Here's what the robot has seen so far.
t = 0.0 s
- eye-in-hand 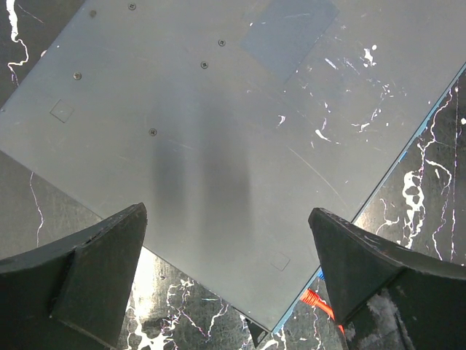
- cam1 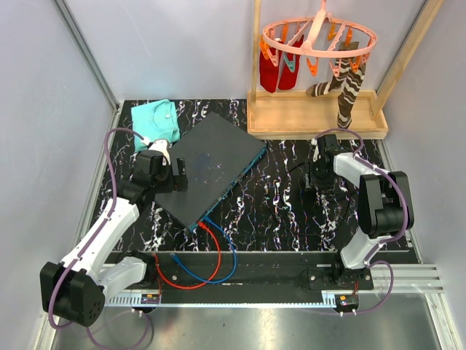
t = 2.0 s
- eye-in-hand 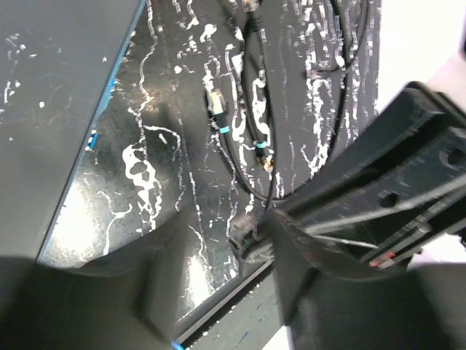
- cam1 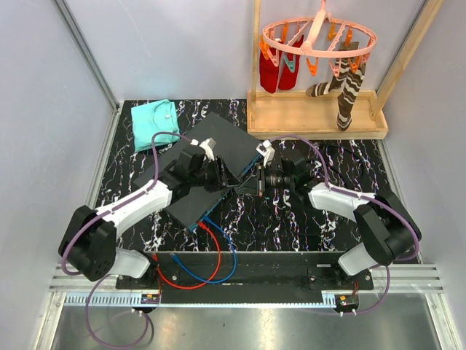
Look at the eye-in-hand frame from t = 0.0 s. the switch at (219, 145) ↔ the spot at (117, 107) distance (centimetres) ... 8.4
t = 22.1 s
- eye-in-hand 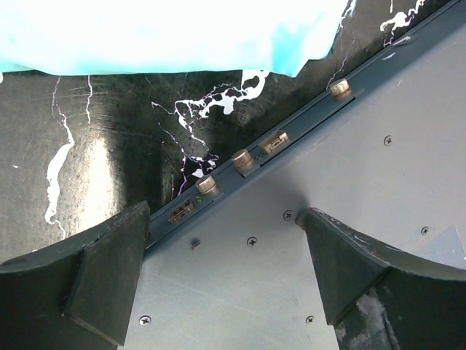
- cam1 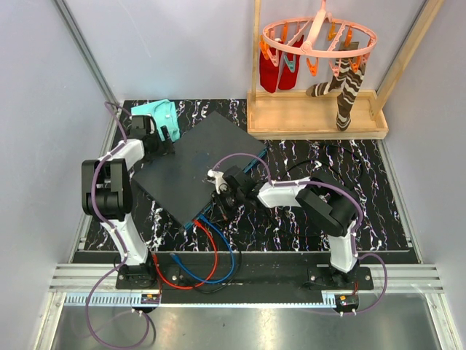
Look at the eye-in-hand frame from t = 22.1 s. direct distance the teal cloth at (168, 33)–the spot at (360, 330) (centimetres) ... 13.2
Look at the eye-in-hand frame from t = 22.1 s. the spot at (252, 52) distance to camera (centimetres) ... 13.9
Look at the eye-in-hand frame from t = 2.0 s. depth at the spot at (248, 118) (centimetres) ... 33.5
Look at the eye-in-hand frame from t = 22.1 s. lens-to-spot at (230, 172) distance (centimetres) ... 16.3
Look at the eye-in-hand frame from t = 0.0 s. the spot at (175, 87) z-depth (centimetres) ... 22.5
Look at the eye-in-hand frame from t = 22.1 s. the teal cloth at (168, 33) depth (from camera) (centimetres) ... 11.7
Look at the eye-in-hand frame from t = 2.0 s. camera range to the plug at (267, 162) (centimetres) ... 37.6
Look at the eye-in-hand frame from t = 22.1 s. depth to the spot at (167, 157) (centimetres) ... 17.1
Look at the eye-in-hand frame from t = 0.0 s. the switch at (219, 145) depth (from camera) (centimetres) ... 23.3
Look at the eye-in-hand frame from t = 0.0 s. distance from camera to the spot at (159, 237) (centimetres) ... 23.1
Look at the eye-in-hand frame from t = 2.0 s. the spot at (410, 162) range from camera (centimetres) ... 13.5
